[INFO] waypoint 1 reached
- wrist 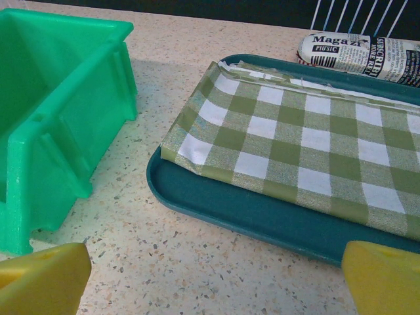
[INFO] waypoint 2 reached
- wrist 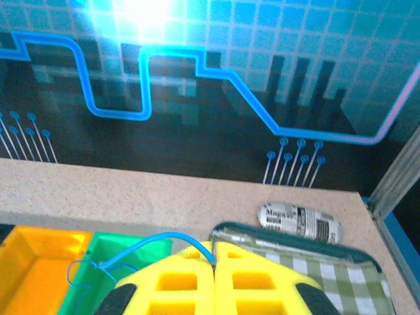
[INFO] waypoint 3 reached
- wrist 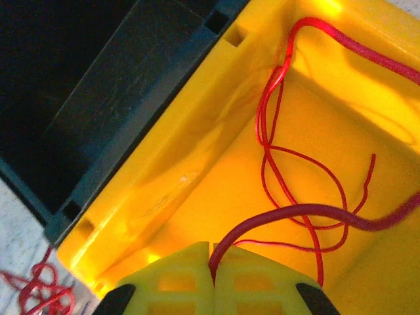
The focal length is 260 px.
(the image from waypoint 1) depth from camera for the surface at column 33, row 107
around 25.4 cm

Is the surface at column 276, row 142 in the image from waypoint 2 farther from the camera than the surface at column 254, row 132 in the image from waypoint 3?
yes

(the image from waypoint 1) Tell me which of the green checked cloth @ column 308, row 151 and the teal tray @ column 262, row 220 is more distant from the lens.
the green checked cloth

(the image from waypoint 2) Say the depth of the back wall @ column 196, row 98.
around 49.2 cm

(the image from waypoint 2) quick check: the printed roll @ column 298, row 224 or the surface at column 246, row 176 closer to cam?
the printed roll @ column 298, row 224

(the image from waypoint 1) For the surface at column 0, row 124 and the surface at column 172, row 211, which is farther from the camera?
the surface at column 0, row 124

